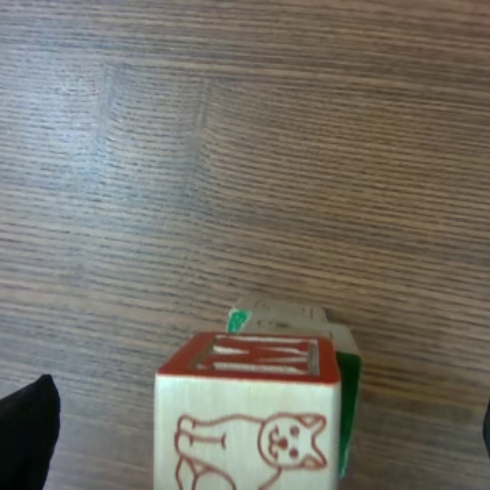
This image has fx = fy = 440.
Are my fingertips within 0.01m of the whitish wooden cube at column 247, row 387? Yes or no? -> no
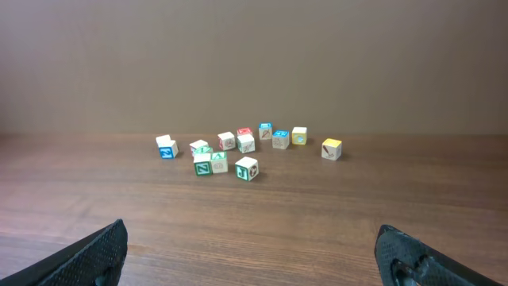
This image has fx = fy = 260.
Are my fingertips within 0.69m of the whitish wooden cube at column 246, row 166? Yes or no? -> yes
